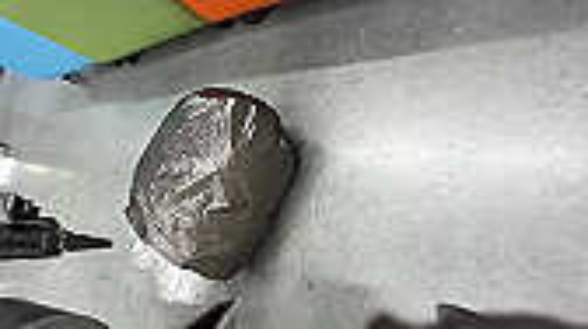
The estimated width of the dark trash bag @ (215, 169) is 26 cm.
